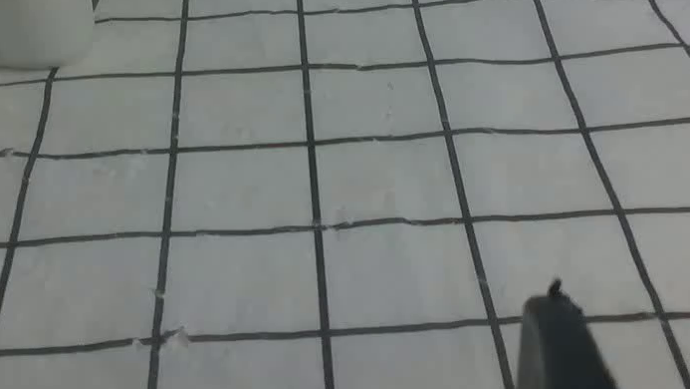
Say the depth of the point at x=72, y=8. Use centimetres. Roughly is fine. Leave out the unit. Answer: 38
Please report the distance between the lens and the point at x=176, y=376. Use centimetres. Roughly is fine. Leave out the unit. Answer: 29
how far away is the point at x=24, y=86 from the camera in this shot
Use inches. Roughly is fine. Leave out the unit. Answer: 16
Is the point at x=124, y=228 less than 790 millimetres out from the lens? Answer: yes
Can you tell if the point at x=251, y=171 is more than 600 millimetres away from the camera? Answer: no
